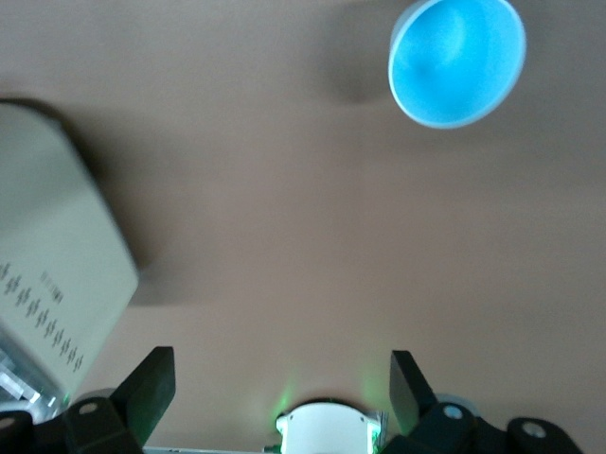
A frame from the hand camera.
Which one's further back, the spot at pixel (125, 151) or the spot at pixel (426, 68)? Tell me briefly. Farther: the spot at pixel (125, 151)
Which one's further back, the spot at pixel (192, 26) or the spot at pixel (256, 168)? Tell me briefly. Farther: the spot at pixel (256, 168)
Quick one: depth of the spot at pixel (372, 125)? In cm, please. Tell me briefly. Somewhere near 32.8 cm.
